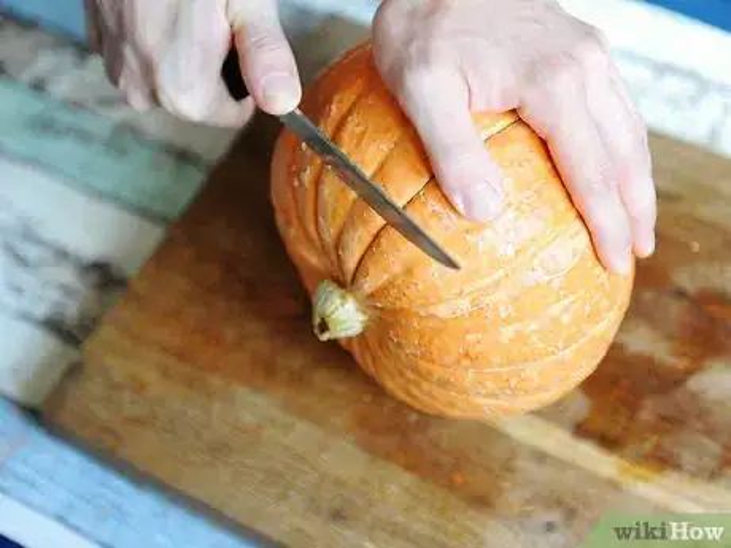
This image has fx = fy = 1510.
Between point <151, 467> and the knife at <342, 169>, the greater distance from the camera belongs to point <151, 467>.
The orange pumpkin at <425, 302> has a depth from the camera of 65.6 cm.
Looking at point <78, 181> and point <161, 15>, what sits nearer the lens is point <161, 15>.
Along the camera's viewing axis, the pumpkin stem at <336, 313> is 67.5 cm out.
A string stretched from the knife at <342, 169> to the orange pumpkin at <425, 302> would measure 7.2 cm.
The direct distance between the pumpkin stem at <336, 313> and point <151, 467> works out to 13.5 cm.
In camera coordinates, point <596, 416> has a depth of 74.6 cm.
